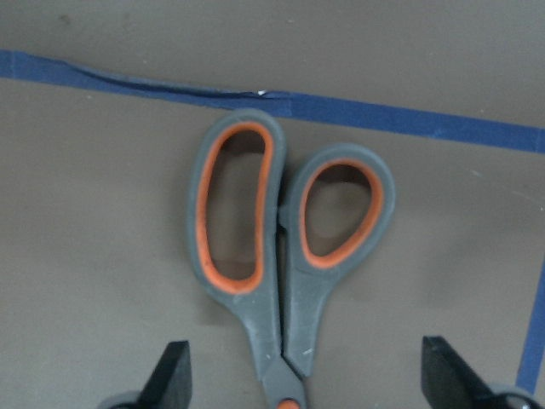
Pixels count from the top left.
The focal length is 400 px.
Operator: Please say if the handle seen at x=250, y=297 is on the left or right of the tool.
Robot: left
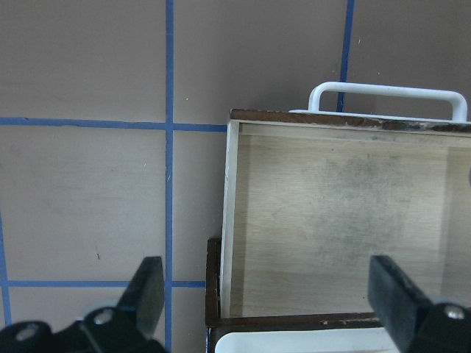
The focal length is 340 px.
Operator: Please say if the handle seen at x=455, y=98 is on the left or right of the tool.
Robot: right
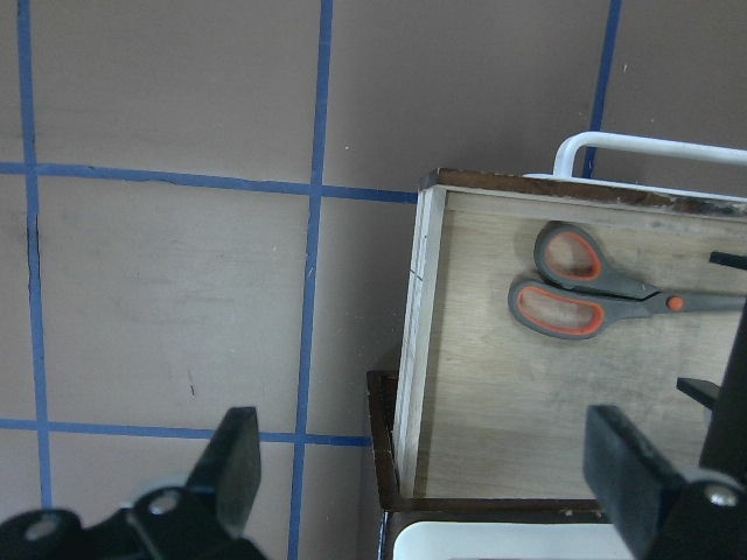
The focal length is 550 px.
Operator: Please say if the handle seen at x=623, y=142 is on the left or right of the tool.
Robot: right
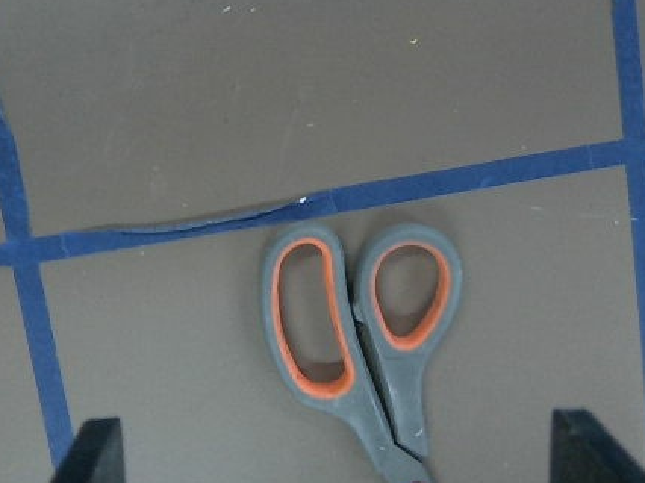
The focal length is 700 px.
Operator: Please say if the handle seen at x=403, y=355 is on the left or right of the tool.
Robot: right
